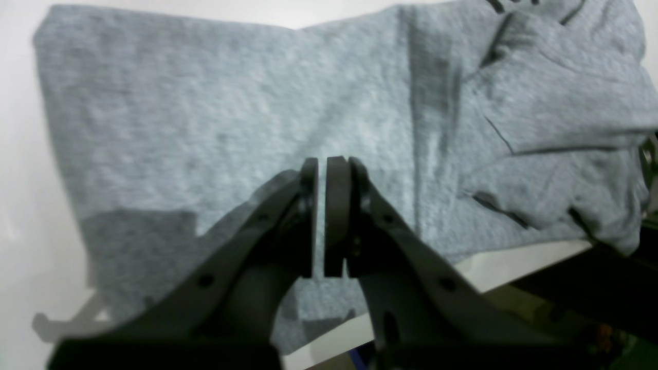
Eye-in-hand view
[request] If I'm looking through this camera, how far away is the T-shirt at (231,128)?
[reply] 5.5 in.
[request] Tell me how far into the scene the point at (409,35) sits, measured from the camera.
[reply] 6.2 in.
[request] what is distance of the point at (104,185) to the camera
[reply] 5.0 in.
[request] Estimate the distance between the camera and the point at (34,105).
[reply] 4.8 in.
